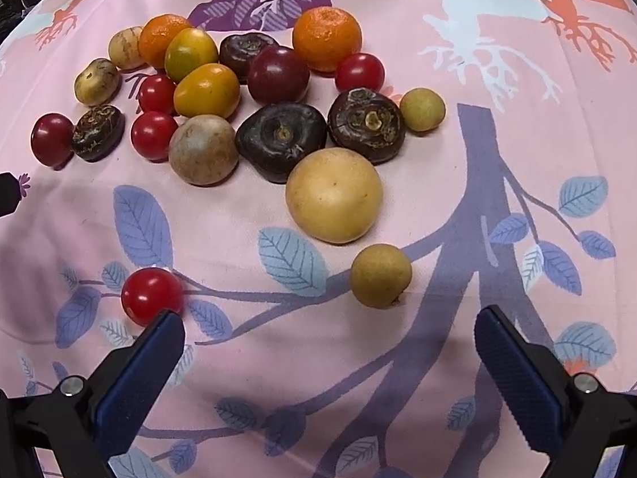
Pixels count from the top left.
Q1. Is the small tan fruit located at (381, 275) on the right-hand or left-hand side of the lone red tomato located at (151, 295) in this picture? Answer in JSON.
A1. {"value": "right"}

Q2. Would you say the small tan fruit located at (381, 275) is narrower than 1 cm? Answer in JSON.
A2. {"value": false}

